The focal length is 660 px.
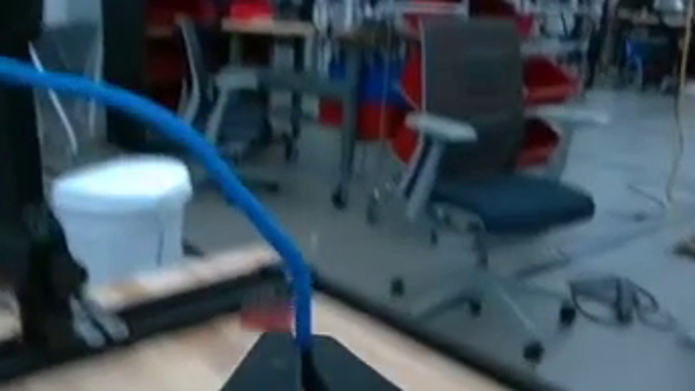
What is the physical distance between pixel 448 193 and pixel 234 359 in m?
1.676

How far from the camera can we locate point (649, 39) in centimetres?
582.9

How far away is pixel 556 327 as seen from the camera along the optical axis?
253.5 centimetres

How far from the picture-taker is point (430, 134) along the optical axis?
2.153m

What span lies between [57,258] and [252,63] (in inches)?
144.19

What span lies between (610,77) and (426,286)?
12.820ft

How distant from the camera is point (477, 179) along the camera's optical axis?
2.476 metres

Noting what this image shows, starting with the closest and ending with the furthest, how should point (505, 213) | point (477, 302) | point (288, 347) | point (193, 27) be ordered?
1. point (288, 347)
2. point (505, 213)
3. point (477, 302)
4. point (193, 27)

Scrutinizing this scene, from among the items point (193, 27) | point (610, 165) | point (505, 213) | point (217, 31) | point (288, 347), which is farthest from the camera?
point (610, 165)

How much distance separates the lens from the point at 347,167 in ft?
12.361

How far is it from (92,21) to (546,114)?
353.9cm

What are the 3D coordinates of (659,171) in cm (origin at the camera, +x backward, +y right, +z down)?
(-483.9, 206.9, -14.7)

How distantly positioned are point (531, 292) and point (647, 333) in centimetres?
41.4

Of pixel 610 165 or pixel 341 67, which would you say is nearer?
pixel 341 67

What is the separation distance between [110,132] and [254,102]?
4.444 ft

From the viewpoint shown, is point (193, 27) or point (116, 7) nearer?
point (193, 27)

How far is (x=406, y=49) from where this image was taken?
357.1 centimetres

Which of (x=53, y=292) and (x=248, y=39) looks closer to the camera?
(x=53, y=292)

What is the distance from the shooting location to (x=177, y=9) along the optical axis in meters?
4.595

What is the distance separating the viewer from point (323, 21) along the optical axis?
359.7 cm

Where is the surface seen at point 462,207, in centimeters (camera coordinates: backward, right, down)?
(-224.9, 36.6, 4.5)

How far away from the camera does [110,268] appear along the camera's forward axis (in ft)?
5.797

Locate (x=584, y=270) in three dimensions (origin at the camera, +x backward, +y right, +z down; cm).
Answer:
(-309.1, 102.9, 34.1)
